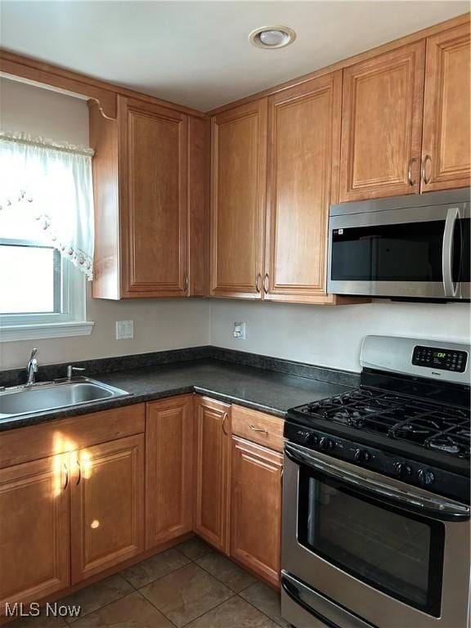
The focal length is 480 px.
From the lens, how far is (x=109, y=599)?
2146 mm

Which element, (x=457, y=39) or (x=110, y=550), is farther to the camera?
(x=110, y=550)

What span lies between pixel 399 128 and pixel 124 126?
1.37 meters

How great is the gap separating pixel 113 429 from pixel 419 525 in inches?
52.2

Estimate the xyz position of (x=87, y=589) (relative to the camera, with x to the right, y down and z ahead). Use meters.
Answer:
(-0.69, 1.28, 2.21)

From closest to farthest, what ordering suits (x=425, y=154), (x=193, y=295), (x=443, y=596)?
(x=443, y=596), (x=425, y=154), (x=193, y=295)

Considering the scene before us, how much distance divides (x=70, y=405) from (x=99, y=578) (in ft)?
2.90

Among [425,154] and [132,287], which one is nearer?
[425,154]

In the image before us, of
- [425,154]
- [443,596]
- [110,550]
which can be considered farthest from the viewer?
[110,550]

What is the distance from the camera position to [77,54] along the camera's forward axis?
2.09 metres

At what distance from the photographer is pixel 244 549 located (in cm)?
226

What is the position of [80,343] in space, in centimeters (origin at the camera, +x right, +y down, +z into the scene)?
(-86, 17, 265)

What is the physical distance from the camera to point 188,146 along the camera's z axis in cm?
275

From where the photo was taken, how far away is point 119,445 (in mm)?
2211

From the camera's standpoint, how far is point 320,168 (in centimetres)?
223

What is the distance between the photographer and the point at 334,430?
1794mm

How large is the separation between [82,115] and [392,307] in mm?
1917

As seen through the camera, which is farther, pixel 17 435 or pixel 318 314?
pixel 318 314

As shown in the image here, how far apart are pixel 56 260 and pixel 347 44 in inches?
70.4

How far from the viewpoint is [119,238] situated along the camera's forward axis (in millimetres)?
2498

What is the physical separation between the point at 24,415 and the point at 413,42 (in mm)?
2133

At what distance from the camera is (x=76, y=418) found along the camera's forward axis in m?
2.05

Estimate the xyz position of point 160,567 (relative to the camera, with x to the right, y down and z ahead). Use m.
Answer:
(-0.37, 1.26, 2.37)
